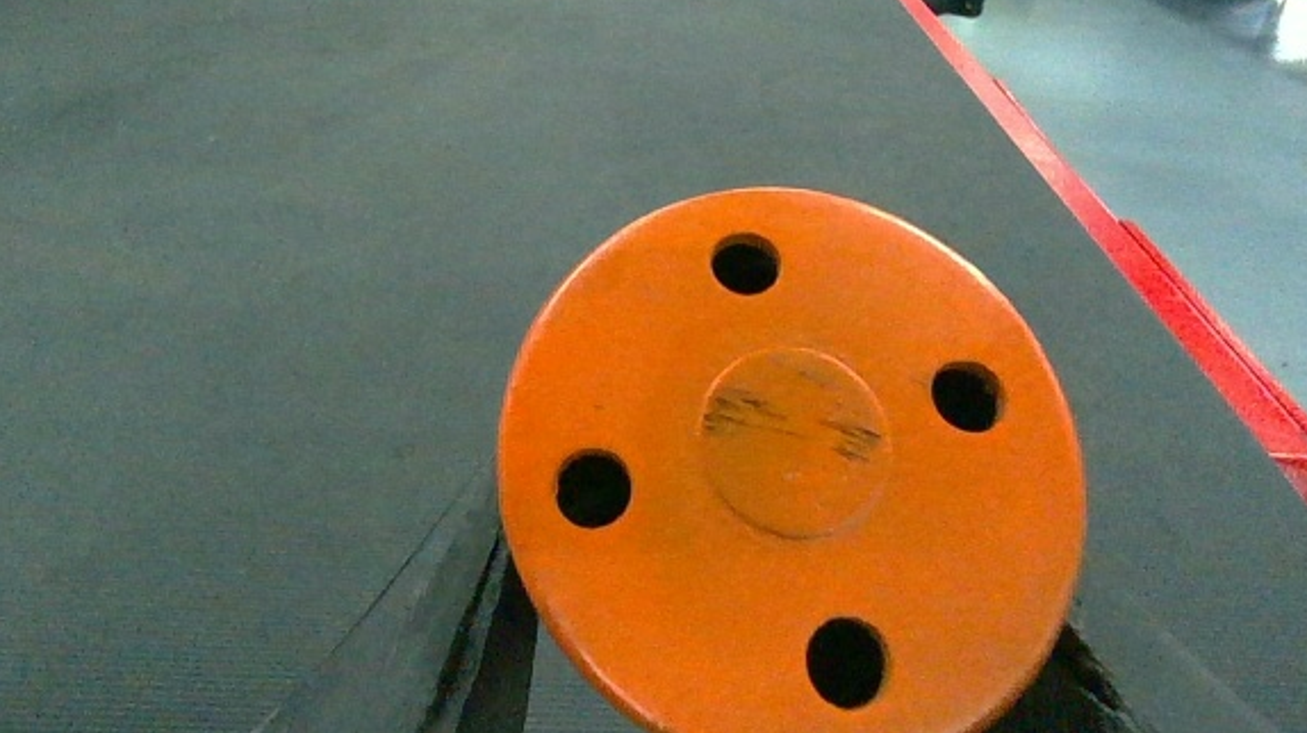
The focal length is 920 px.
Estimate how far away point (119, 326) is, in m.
0.477
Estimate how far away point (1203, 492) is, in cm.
39.8
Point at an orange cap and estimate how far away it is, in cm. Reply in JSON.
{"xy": [793, 465], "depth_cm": 6.8}
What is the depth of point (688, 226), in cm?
7.2
